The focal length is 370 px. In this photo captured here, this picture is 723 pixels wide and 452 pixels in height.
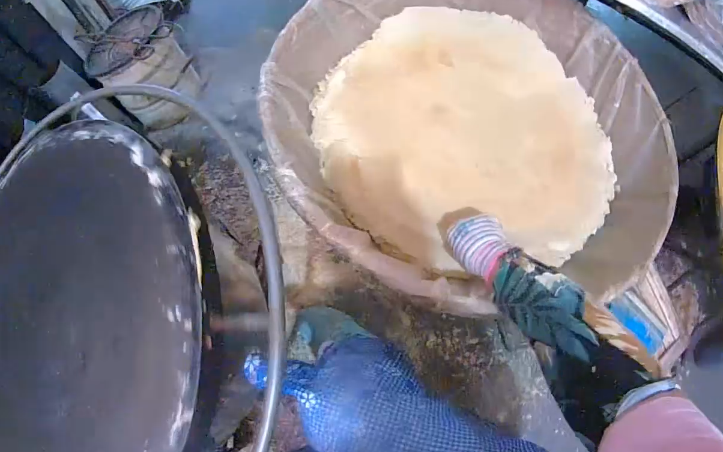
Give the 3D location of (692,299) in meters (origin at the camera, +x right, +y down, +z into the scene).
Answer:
(1.071, 0.184, 0.818)

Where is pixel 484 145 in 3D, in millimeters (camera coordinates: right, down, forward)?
(235, -161, 678)

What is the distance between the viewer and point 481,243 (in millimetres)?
502

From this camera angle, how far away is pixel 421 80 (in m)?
0.72

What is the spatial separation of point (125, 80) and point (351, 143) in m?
0.74

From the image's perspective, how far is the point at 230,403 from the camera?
21.14 inches

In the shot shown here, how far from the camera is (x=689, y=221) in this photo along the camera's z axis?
2.969 ft

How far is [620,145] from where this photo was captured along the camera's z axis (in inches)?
24.39

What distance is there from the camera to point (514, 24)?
0.73 meters

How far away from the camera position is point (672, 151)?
1.654 feet

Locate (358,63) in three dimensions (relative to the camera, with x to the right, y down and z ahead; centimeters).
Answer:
(-0.7, -34.2, 72.4)

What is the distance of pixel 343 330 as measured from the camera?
0.79 metres

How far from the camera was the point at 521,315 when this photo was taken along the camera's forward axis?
372 mm
